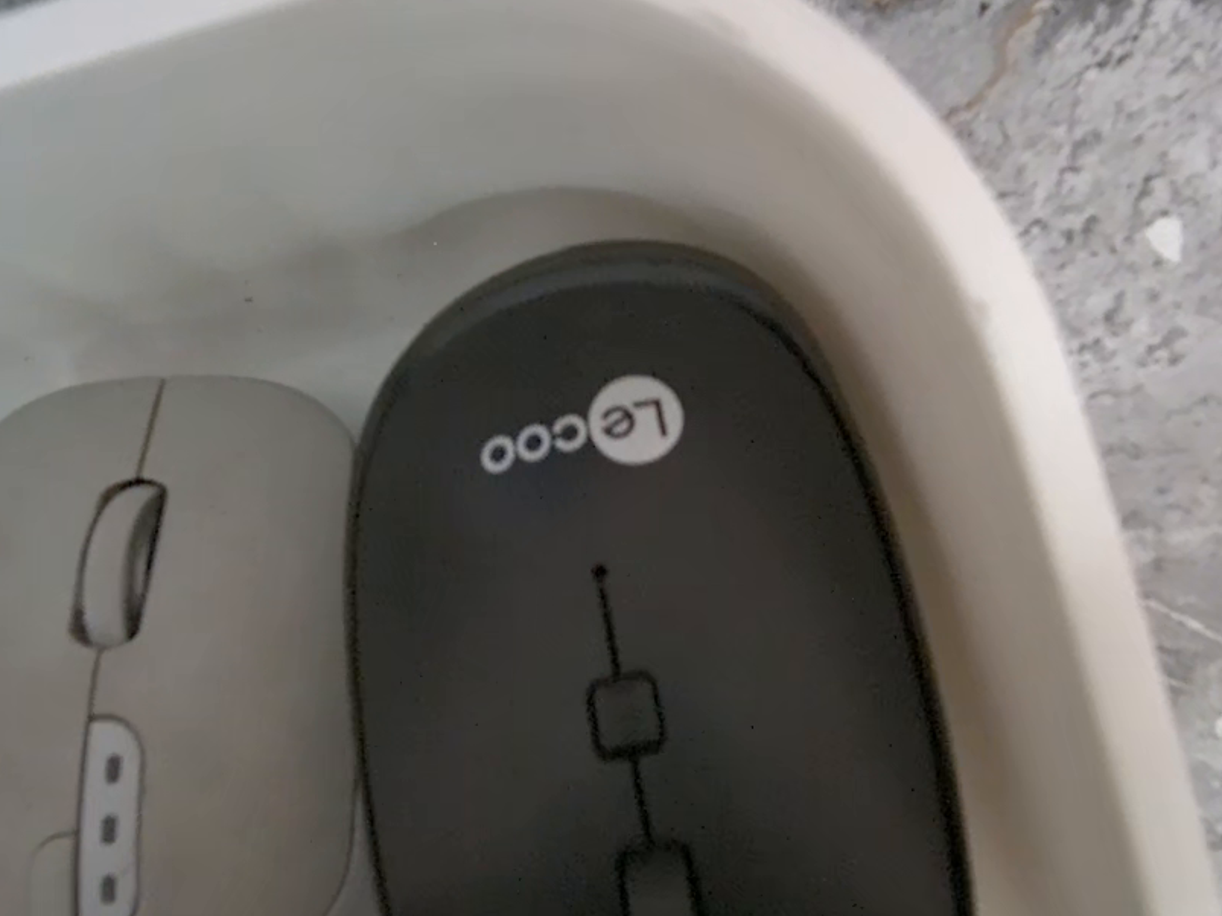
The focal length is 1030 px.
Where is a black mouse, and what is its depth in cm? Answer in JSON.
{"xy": [664, 816], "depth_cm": 9.4}
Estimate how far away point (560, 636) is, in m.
0.098
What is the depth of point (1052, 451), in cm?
7.6
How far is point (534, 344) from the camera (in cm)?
10.5
